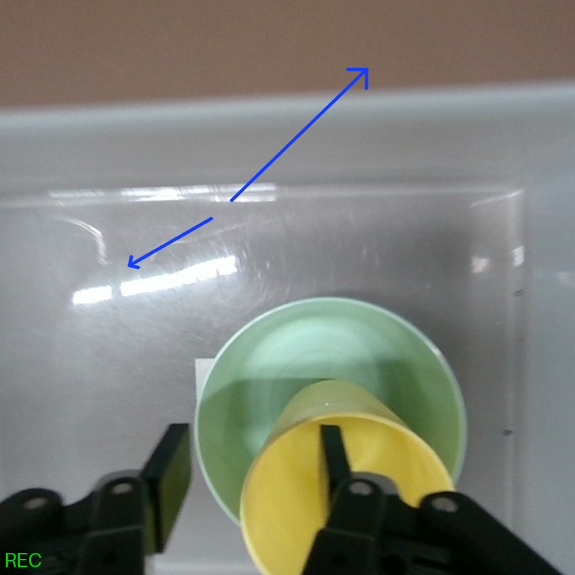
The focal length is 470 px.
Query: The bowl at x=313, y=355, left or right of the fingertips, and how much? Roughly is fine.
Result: 3 centimeters right.
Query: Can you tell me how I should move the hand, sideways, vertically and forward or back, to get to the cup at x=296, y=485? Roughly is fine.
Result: 2 centimeters right, 2 centimeters down, 3 centimeters forward.
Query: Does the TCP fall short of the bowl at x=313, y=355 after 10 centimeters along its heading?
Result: No.
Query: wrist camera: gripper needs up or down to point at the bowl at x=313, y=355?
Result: Up.
